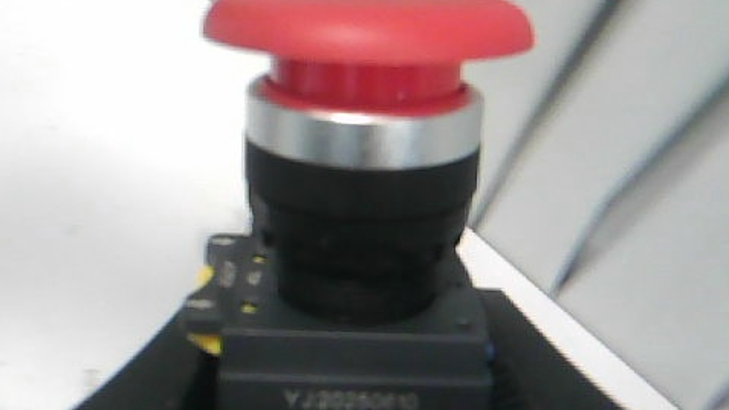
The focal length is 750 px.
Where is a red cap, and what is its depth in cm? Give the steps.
Position in the image: (385, 48)
Opposite edges: (226, 43), (516, 53)
Span in the image = sqrt((516 - 226)^2 + (53 - 43)^2) = 290 px
Actual span: about 3.2 cm
Depth = focal length * actual span / span in the image = 750 * 3.2 / 290 = 8.3 cm
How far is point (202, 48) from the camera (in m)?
0.598
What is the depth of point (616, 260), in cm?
51.8
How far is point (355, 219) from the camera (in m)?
0.083
